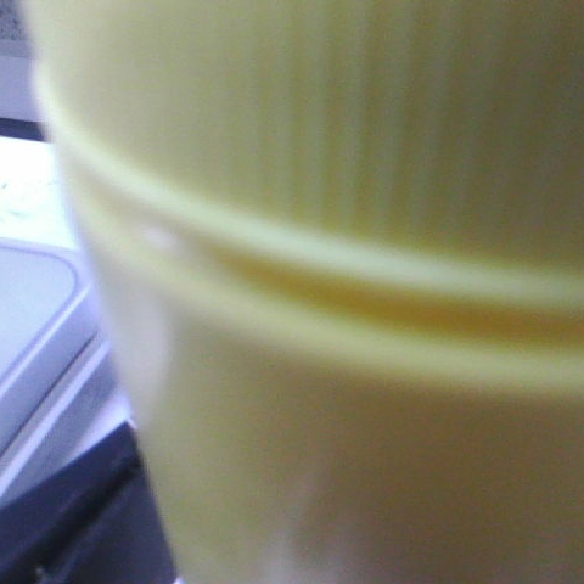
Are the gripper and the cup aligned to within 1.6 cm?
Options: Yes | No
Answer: No
